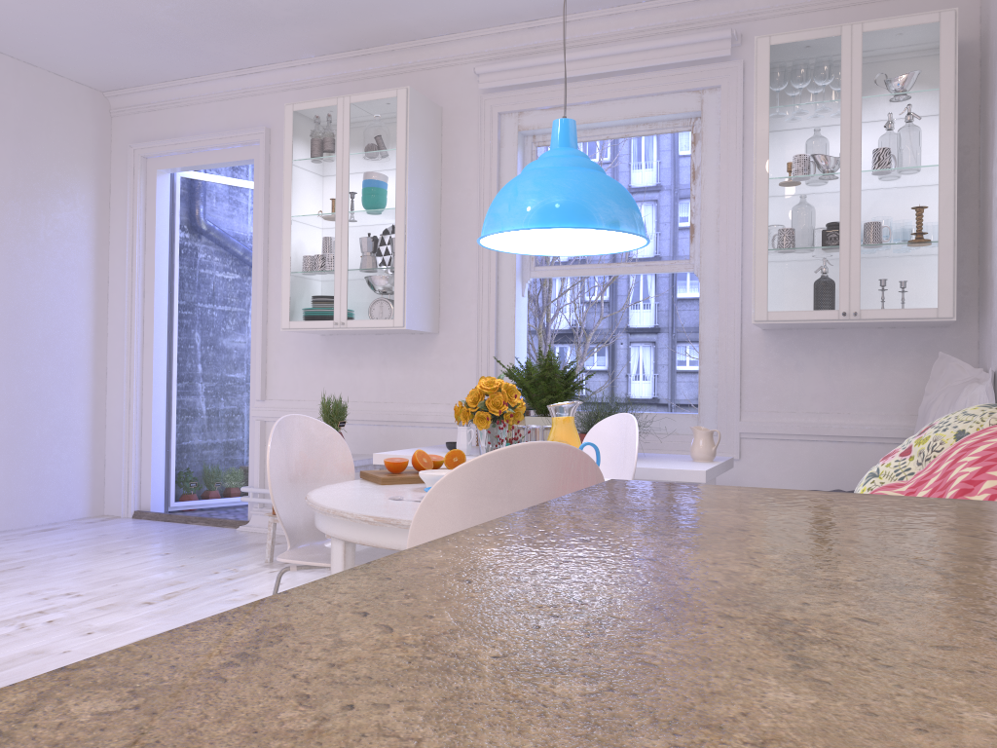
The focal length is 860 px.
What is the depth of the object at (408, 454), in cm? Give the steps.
Opposite edges: (373, 457), (444, 457)
Physical size ≈ 23.4 cm
Size in the image = 444 − 373 = 71 px
Distance = focal length × physical size ÷ size in the image = 860 × 23.4 ÷ 71 = 283.4 cm
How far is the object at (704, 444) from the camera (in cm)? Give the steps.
Opposite edges: (702, 426), (702, 462)
Physical size ≈ 15.6 cm
Size in the image = 462 − 426 = 36 px
Distance = focal length × physical size ÷ size in the image = 860 × 15.6 ÷ 36 = 372.7 cm
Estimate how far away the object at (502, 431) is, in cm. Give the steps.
Opposite edges: (477, 428), (526, 428)
Physical size ≈ 25.5 cm
Size in the image = 526 − 477 = 49 px
Distance = focal length × physical size ÷ size in the image = 860 × 25.5 ÷ 49 = 447.6 cm
